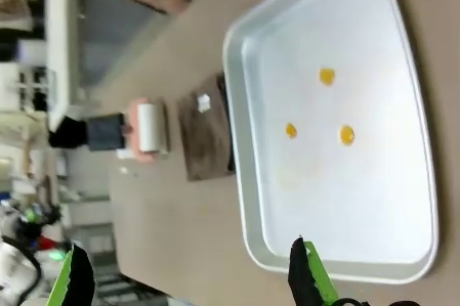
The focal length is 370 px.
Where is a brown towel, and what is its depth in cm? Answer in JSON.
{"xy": [203, 118], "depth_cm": 66.4}
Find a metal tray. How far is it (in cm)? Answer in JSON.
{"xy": [361, 198], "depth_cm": 38.1}
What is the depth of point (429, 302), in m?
0.289
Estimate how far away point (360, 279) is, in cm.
35.0
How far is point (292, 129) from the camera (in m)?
0.476
